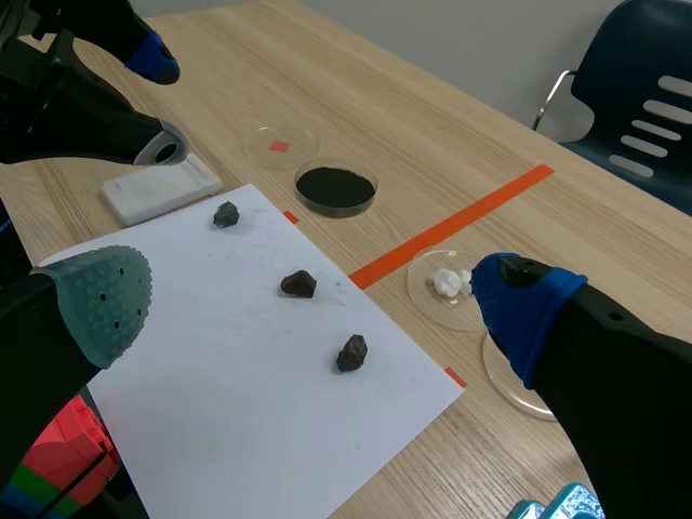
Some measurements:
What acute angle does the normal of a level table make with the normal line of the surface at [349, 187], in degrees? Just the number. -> 1
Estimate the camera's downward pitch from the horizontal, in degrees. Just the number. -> 48
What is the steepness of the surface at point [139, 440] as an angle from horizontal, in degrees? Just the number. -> 1
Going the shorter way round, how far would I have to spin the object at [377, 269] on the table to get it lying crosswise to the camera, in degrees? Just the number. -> 39
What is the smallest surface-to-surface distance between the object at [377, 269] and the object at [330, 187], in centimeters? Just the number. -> 5.2
